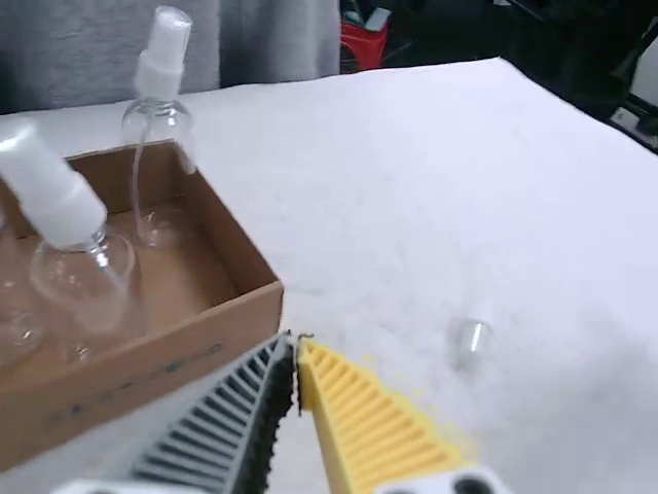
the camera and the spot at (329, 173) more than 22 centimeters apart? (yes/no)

yes

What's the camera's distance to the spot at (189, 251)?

about 37.3 centimeters

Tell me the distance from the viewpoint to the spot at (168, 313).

about 32.8 centimeters

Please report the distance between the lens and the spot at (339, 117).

about 53.9 centimeters

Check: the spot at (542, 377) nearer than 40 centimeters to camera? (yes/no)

yes

